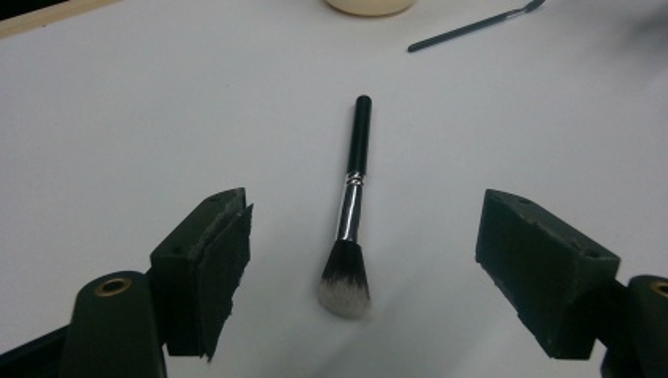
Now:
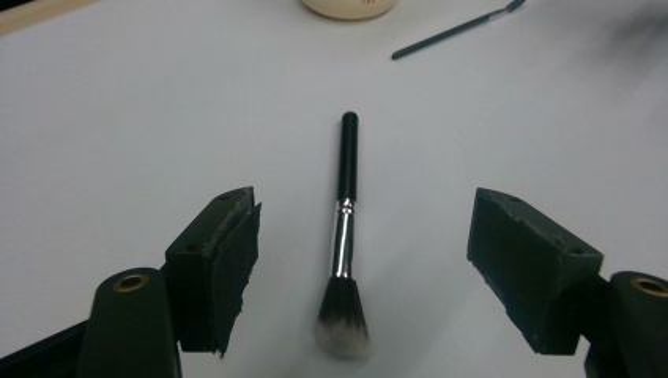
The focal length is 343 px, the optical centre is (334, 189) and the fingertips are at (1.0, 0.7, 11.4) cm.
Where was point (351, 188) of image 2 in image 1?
[361, 164]
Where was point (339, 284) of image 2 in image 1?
[344, 246]
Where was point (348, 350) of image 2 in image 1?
[349, 307]
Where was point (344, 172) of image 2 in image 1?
[354, 150]
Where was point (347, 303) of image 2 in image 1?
[351, 263]
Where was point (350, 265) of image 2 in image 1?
[356, 231]
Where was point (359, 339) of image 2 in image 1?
[361, 297]
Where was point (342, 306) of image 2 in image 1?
[346, 265]
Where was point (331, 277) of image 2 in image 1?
[337, 240]
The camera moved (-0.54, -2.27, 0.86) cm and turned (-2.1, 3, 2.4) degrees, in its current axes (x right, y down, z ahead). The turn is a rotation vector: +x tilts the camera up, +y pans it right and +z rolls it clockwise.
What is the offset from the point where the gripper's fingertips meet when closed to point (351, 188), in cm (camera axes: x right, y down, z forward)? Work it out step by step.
Match in image 1: (361, 164)
Lens distortion: small
Corrected for the turn = (361, 164) rotated by (2.1, -3, -2.4) degrees = (342, 151)
Disparity in y = 151 - 188 = -37 px
Pixels from centre = 151 - 189 = -38 px
Depth = (focal length * move down - pixels from centre * move ahead) / disparity = (343 * (-2.27) - (-38) * 0.86) / (-37) = (-778.61 - (-32.68)) / (-37) = -745.93 / (-37) = 20.2 cm
Right of the camera = (x - centre x) * depth / focal length = (351 - 334) * 20.2 / 343 = 1.0 cm
Down from the camera = (y - centre y) * depth / focal length = (188 - 189) * 20.2 / 343 = -0.1 cm
From the fingertips = (right, down, depth) - fingertips = (1.0, -0.1, 20.2) - (1.0, 0.7, 11.4) = (0.0, -0.8, 8.8) cm
Between the fingers? no
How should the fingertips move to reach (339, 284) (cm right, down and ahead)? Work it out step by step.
Match in image 1: (344, 246)
Lens distortion: small
Corrected for the turn = (344, 246) rotated by (2.1, -3, -2.4) degrees = (328, 233)
Disparity in y = 233 - 284 = -51 px
Pixels from centre = 233 - 189 = 44 px
Depth = (focal length * move down - pixels from centre * move ahead) / disparity = (343 * (-2.27) - 44 * 0.86) / (-51) = (-778.61 - 37.84) / (-51) = -816.45 / (-51) = 16.0 cm
Right of the camera = (x - centre x) * depth / focal length = (339 - 334) * 16.0 / 343 = 0.2 cm
Down from the camera = (y - centre y) * depth / focal length = (284 - 189) * 16.0 / 343 = 4.4 cm
From the fingertips = (right, down, depth) - fingertips = (0.2, 4.4, 16.0) - (1.0, 0.7, 11.4) = (-0.8, 3.7, 4.6) cm
Between the fingers? no
